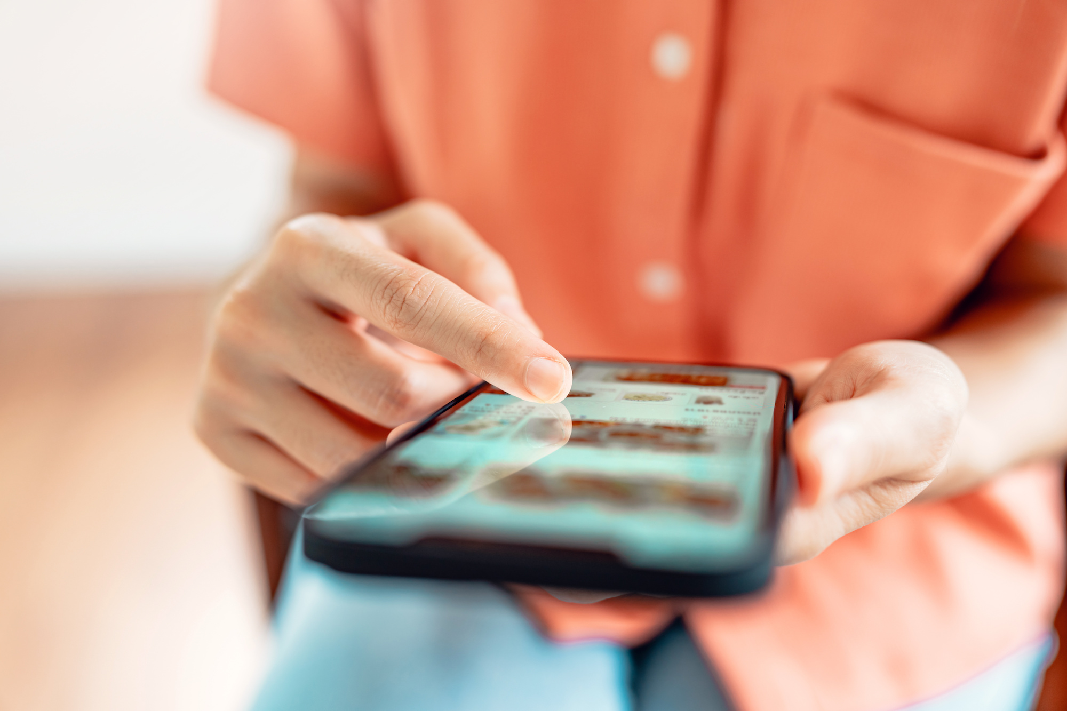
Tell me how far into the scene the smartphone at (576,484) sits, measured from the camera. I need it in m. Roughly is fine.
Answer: 0.17
